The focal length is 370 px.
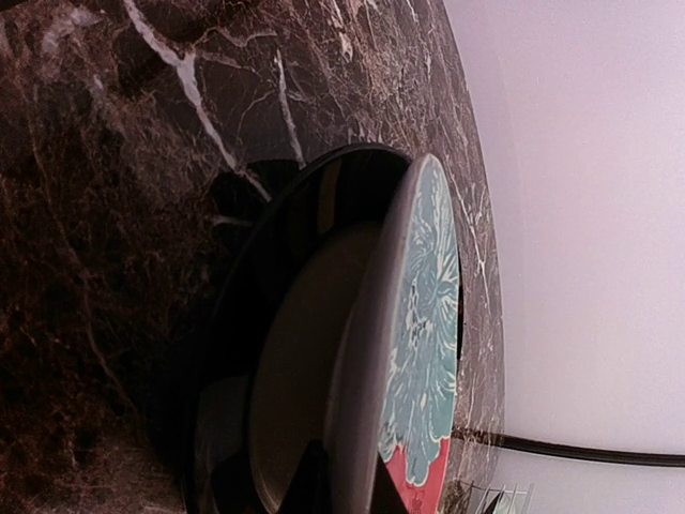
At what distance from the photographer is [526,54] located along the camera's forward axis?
0.330m

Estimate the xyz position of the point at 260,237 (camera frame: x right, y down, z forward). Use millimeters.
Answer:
(-24, -7, 122)

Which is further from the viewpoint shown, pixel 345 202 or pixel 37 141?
pixel 345 202

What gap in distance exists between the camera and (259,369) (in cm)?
12.2

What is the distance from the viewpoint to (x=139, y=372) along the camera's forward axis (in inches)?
3.65

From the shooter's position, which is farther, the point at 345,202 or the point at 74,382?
the point at 345,202

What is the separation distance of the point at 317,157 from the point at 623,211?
45.6cm

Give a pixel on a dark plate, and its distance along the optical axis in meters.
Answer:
(269, 246), 0.124 meters

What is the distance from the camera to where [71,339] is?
7.6 centimetres

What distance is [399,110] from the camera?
0.222 meters

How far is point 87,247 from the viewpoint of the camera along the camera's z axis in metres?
0.080

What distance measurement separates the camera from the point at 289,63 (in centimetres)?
13.7

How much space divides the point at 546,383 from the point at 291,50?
2.683 feet

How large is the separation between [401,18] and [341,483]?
0.915 feet

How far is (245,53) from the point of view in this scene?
4.65 inches

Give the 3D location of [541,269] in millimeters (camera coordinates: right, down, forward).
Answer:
(324, 17, 510)

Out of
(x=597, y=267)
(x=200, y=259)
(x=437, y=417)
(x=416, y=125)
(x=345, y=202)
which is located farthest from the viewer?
(x=597, y=267)

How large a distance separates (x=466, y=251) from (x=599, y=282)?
0.308m
